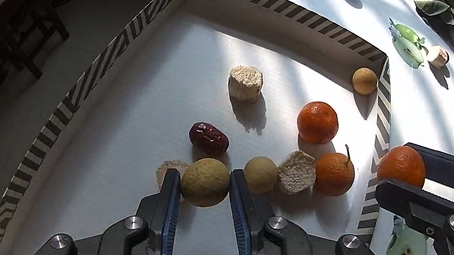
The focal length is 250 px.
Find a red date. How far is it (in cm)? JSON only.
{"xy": [205, 136], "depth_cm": 16.7}
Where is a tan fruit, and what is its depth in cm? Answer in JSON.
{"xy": [365, 80], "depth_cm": 19.0}
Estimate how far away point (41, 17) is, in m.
1.204
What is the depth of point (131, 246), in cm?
7.0
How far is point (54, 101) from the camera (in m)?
1.084
